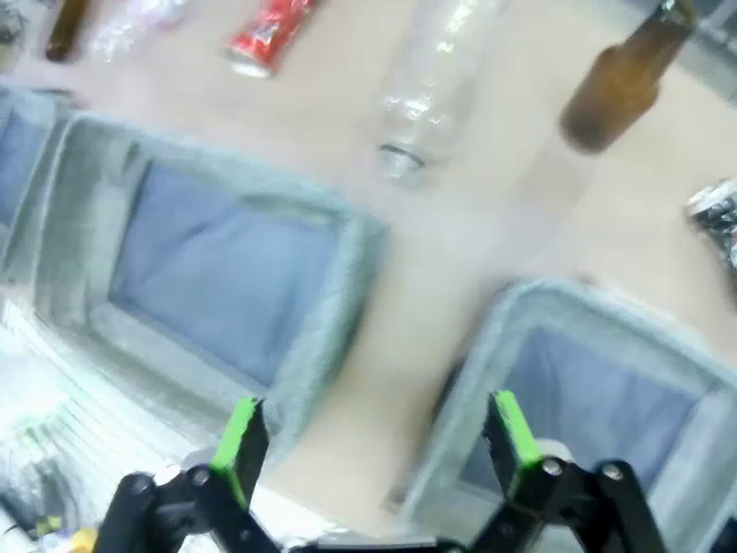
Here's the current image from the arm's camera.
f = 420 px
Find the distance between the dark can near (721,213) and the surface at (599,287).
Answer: Just about 14.0 cm.
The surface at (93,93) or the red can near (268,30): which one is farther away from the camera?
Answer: I'd go with the surface at (93,93).
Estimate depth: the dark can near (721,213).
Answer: It's about 26.8 cm away.
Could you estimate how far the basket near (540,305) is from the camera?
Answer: 32.2 cm, roughly.
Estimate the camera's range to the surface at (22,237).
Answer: The camera is 35.7 cm from the surface at (22,237).
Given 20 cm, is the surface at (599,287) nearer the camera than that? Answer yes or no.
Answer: no
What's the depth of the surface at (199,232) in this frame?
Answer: About 37.9 cm.
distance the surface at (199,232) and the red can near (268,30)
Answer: approx 20.8 cm
